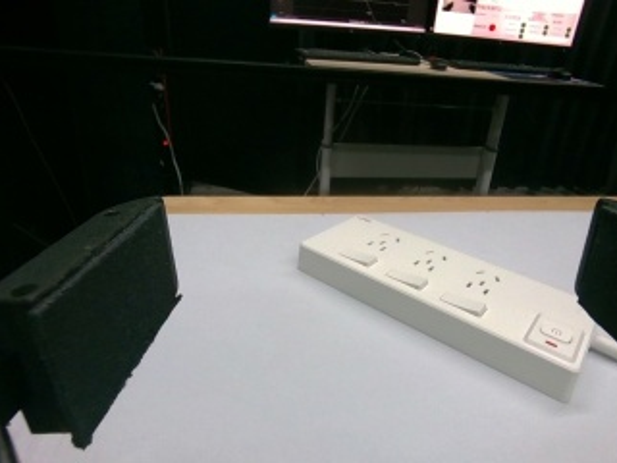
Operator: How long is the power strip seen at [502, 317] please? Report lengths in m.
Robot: 0.211m
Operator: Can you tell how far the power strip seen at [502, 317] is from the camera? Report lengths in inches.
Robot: 10.8in
